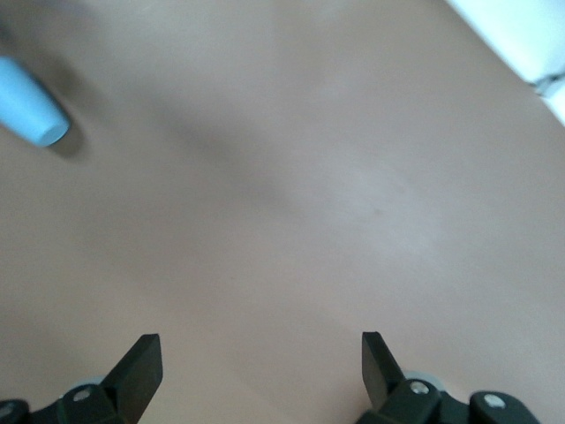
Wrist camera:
Estimate the real-world distance between the point at 351,357 and the point at 277,297. Answer: 6.3 in.
Of the point at 382,16 and the point at 277,297, which is a longer way from the camera? Answer: The point at 277,297.
How far into the scene is the point at 187,202, counting from the camera? Answer: 20.8 in.
Find the distance between the point at 322,191 and the camera. Answer: 20.4 in.
Measure the straight-line distance from the point at 322,191 to the point at 187,202. Answer: 8.2 in.
Looking at this photo, what's the depth of the point at 323,252? Answer: 21.0 in.
Is the point at 351,357 out past 10 in from the camera? Answer: Yes.
